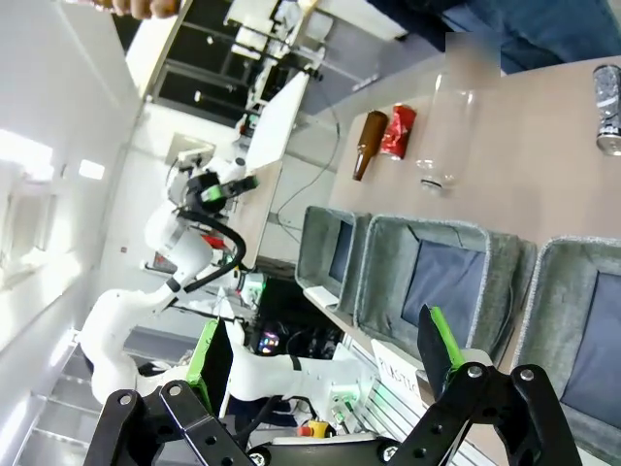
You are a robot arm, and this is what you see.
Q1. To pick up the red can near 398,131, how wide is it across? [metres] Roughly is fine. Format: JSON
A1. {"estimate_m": 0.06}

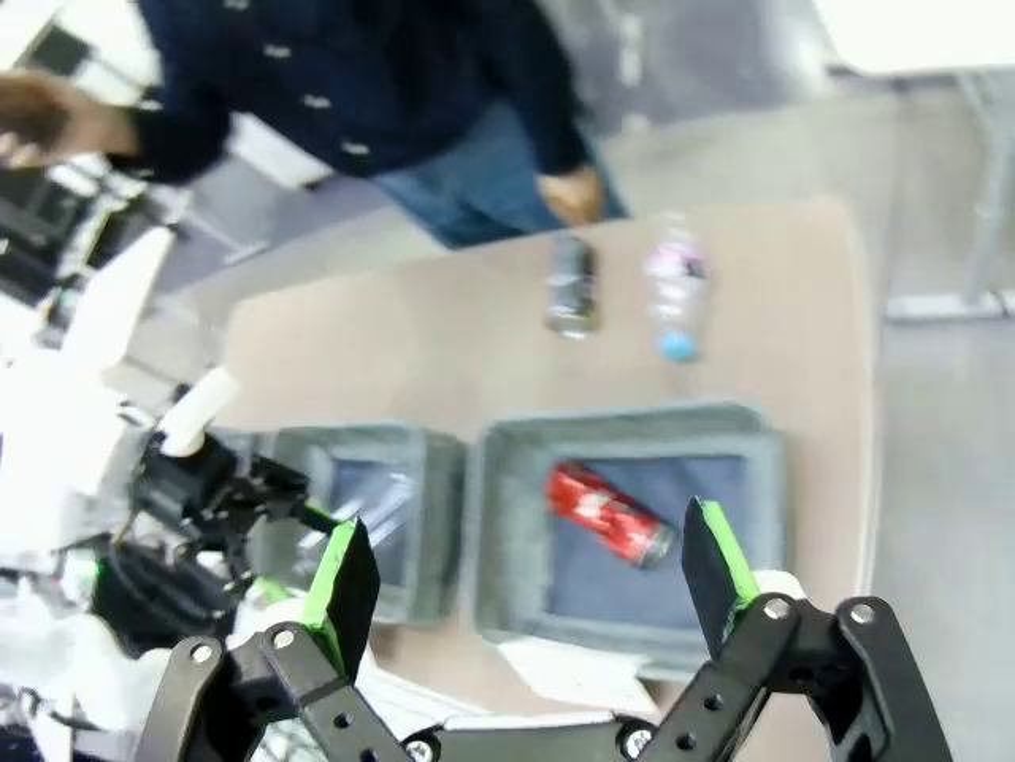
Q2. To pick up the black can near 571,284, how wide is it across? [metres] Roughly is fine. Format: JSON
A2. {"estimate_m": 0.05}

